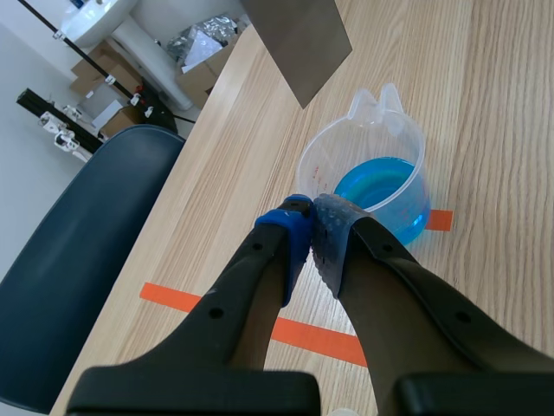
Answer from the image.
Need depth of the spot at pixel [132, 340] from the camera.
388 mm
Which is the more faraway one, the spot at pixel [402, 94] or the spot at pixel [481, 303]?
The spot at pixel [402, 94]
Could you figure out which of the spot at pixel [143, 341] and the spot at pixel [112, 305] is farther away?
The spot at pixel [112, 305]
What's the depth to the spot at pixel [441, 225]?
270 mm
Camera-to-spot at pixel [176, 256] range?
421 mm
how far away is the spot at pixel [176, 256] from the spot at pixel [112, 305]
112 mm
